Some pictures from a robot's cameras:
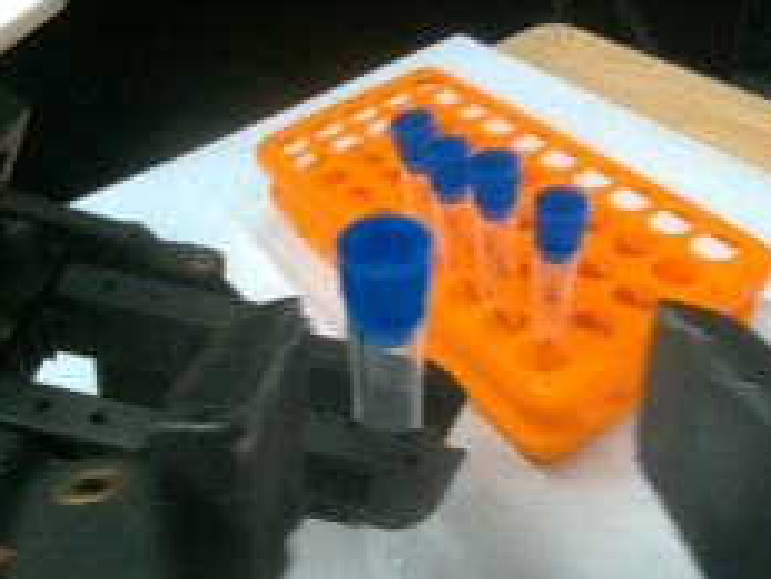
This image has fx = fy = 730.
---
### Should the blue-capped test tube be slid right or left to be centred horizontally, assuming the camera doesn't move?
Left

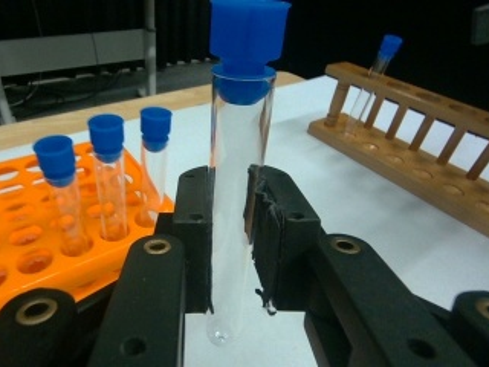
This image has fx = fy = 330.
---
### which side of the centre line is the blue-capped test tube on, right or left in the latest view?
Left

